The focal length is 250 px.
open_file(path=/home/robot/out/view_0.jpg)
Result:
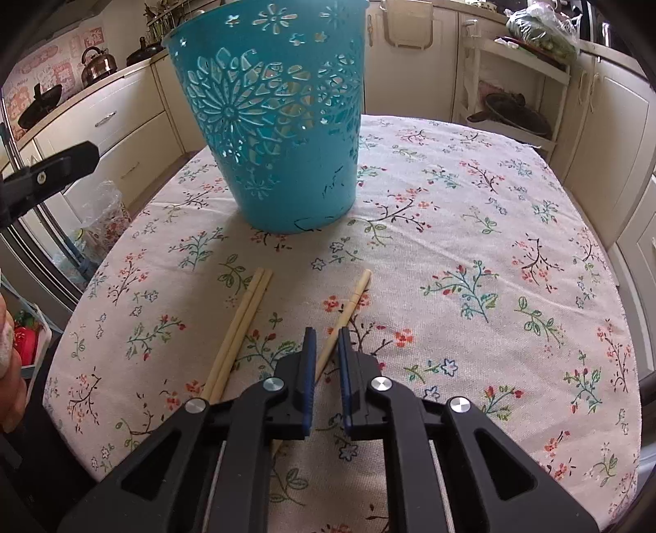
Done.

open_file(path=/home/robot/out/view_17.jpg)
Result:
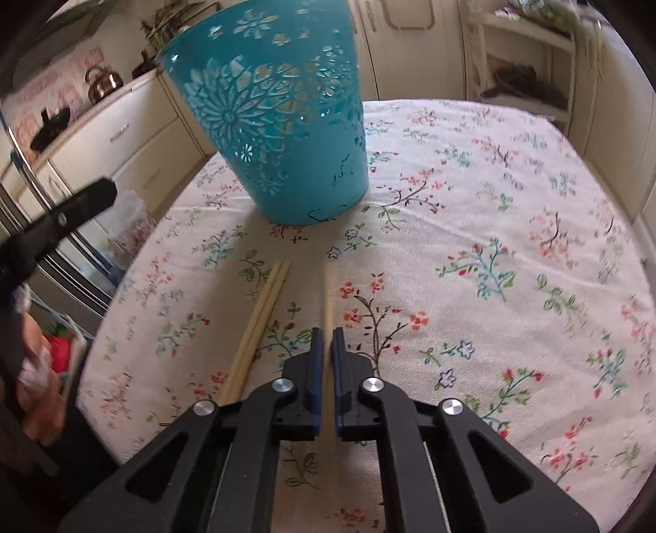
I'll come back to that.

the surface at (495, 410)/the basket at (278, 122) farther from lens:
the basket at (278, 122)
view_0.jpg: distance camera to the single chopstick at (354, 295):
147 mm
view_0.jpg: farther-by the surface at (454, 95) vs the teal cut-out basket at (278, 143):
593 mm
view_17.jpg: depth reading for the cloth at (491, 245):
139 mm
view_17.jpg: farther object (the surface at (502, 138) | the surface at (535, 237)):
the surface at (502, 138)
